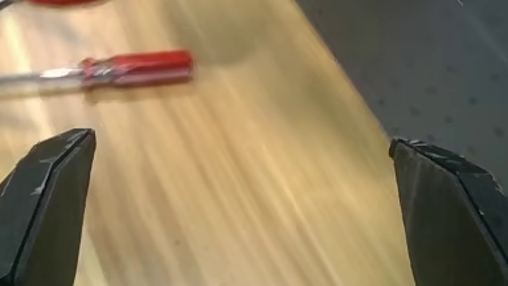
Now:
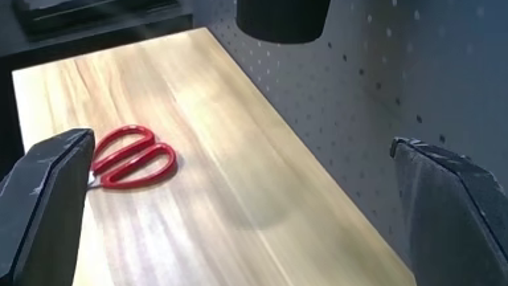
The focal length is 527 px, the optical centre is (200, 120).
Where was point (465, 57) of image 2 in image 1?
out of view
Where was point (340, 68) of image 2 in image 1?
out of view
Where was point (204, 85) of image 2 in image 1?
out of view
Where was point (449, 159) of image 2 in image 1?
on the gripper
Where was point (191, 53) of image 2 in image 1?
out of view
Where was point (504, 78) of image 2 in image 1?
out of view
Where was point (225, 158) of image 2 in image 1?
out of view
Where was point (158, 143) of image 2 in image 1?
out of view
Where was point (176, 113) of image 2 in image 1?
out of view
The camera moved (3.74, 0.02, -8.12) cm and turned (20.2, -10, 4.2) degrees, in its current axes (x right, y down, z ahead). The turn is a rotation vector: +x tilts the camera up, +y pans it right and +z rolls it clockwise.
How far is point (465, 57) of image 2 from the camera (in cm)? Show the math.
In image 1: out of view, so can't triangulate
Estimated depth: about 32.2 cm
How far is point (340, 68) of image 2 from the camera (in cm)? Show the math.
In image 1: out of view, so can't triangulate
Estimated depth: about 46.8 cm
